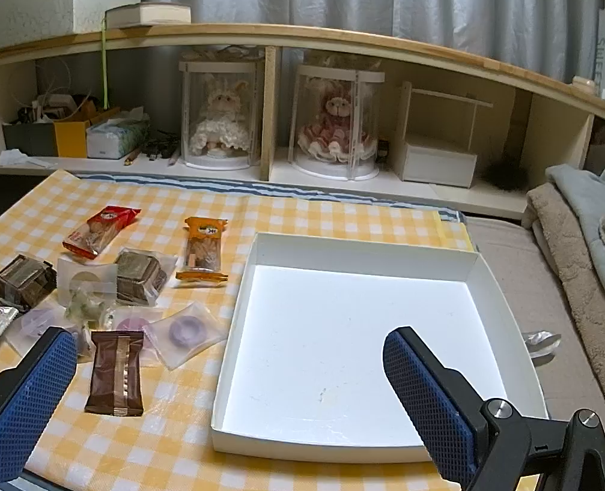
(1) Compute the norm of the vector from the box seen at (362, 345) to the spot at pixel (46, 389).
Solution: 35.3 cm
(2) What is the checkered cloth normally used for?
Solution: It is normally used to cover and protect a table.
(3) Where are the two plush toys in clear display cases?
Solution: On the shelf behind the table.
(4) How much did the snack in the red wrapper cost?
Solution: Can't tell from the photo.
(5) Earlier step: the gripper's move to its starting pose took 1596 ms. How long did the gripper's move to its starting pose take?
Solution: The move to the starting pose took 1596 ms.
